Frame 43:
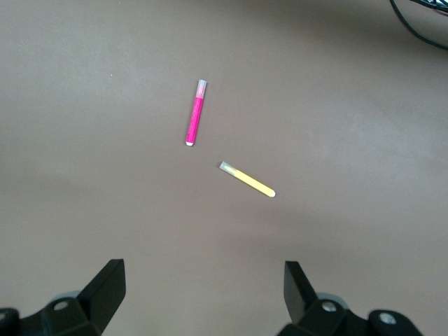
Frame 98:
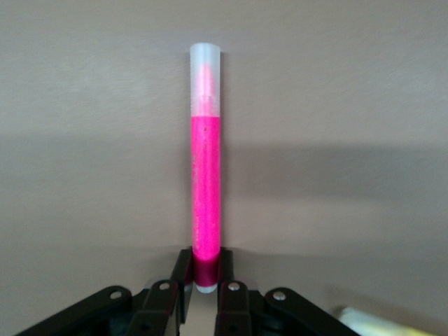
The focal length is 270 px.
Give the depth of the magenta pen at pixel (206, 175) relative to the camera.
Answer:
13.8 centimetres
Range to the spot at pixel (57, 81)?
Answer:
15.1 centimetres
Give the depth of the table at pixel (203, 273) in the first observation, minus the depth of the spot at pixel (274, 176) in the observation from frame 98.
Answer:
45.3 centimetres
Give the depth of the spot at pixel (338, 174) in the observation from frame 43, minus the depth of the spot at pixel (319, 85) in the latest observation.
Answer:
44.5 centimetres
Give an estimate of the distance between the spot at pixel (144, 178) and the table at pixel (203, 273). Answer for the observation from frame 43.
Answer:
24.7 centimetres
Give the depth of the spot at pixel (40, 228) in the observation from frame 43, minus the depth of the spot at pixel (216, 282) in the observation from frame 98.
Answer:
42.4 centimetres
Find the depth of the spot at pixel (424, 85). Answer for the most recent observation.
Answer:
14.1 centimetres
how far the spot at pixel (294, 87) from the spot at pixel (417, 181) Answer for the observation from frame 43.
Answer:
35.0 centimetres
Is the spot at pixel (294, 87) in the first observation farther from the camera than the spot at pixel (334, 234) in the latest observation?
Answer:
Yes
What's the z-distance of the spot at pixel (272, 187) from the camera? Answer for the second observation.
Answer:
15.4 centimetres
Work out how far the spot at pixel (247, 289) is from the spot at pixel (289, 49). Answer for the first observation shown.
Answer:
52.9 centimetres
